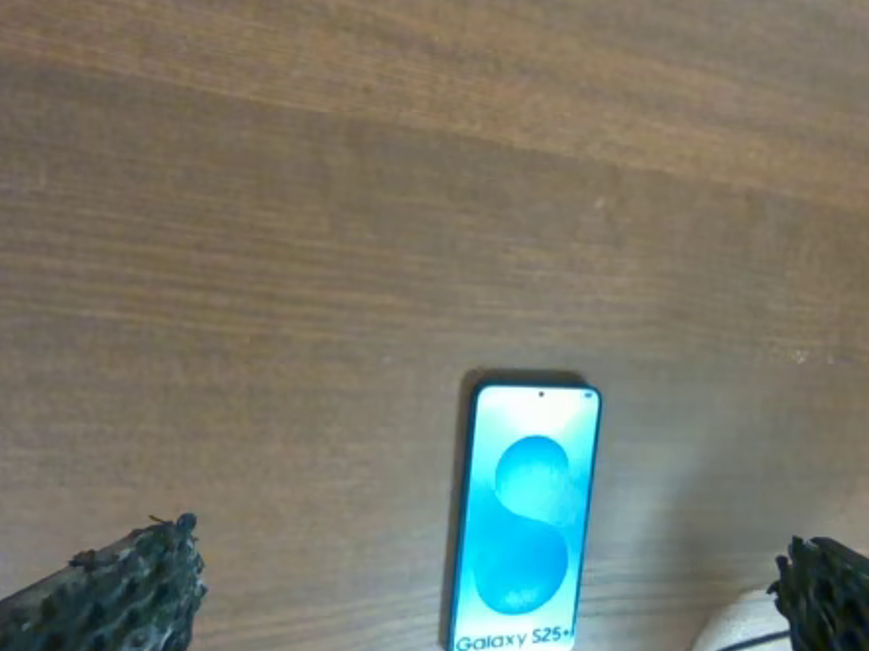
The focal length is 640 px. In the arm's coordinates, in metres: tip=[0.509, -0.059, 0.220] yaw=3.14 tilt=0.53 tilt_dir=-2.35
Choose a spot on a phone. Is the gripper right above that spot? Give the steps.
Phone: pixel (533, 421)
Where the gripper would land: (317, 372)
Gap right in the picture: about 0.110 m
Gap up in the picture: about -0.030 m
Picture right, in the arm's axes = (cos(yaw), sin(yaw)) = (cos(3.14), sin(3.14)) = (-1.000, 0.002)
Picture up, in the arm's axes = (-sin(yaw), cos(yaw)) = (-0.002, -1.000)
Move = gap right * picture right + gap up * picture up = 0.110 * (-1.000, 0.002) + (-0.030) * (-0.002, -1.000) = (-0.110, 0.030) m
New position = tip + move = (0.509, -0.059) + (-0.110, 0.030) = (0.399, -0.029) m
Length of the move = sqrt((-0.110)^2 + 0.030^2) = 0.114 m
Lined up (within 0.02 m)? 0.114 >= 0.02, so no
